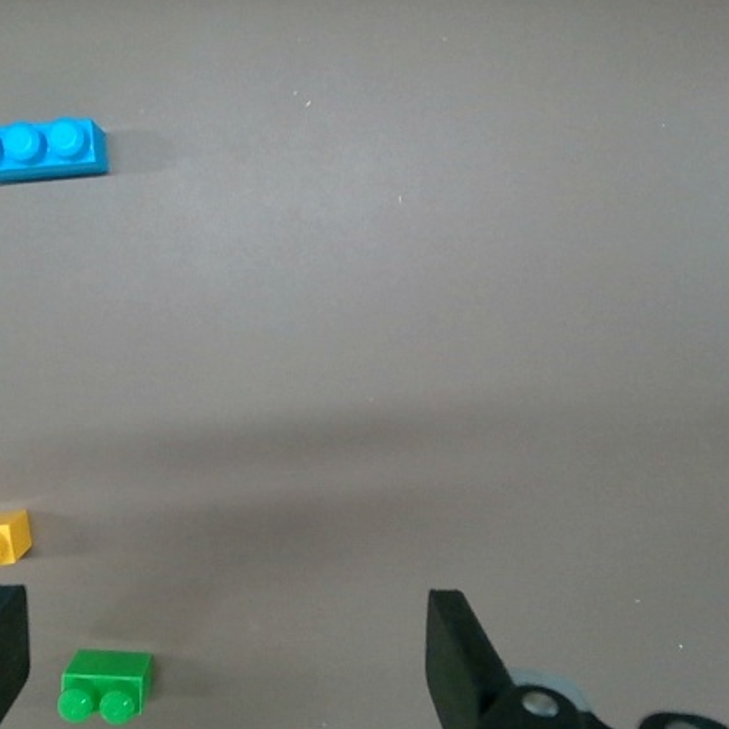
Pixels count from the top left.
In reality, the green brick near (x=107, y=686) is 67 mm wide.
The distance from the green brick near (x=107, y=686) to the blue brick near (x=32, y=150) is 404 mm.
